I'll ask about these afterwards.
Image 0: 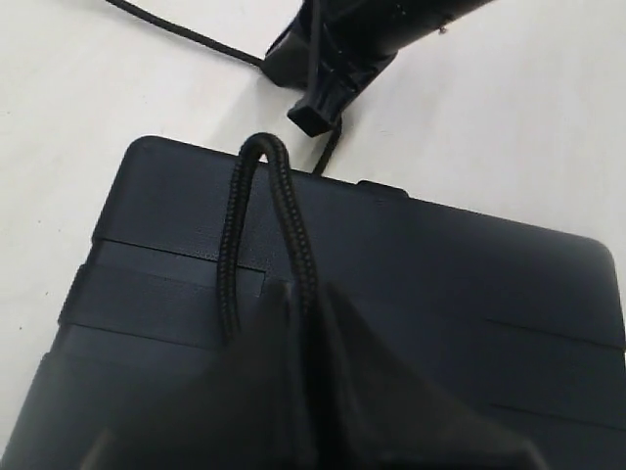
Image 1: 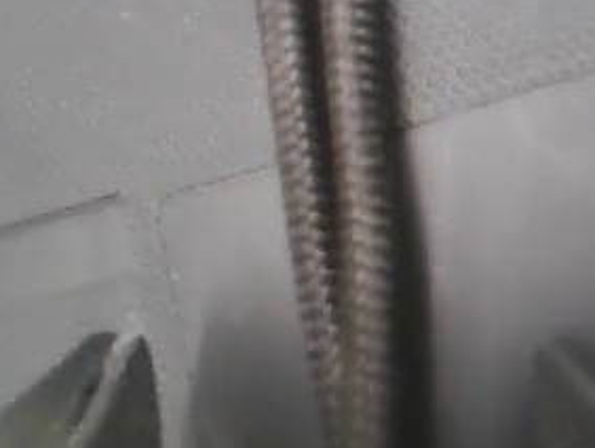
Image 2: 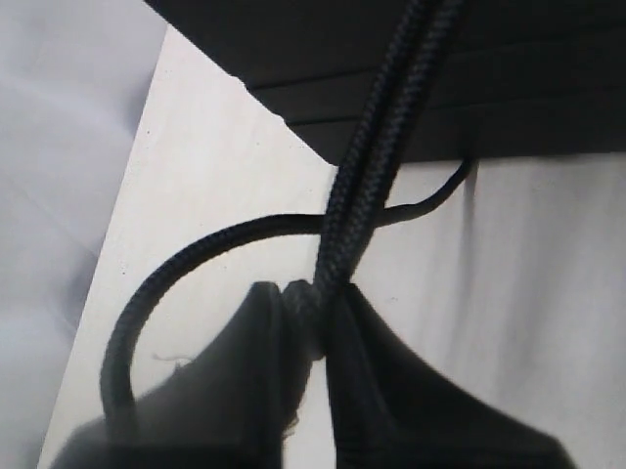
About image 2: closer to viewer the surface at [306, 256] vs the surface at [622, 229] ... the surface at [622, 229]
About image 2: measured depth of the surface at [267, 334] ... 8.8 centimetres
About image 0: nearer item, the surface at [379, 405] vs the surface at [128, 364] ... the surface at [379, 405]
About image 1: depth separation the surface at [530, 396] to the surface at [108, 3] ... 2.4 centimetres
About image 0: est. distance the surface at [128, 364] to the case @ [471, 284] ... 16.1 centimetres
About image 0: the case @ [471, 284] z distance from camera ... 23.9 centimetres
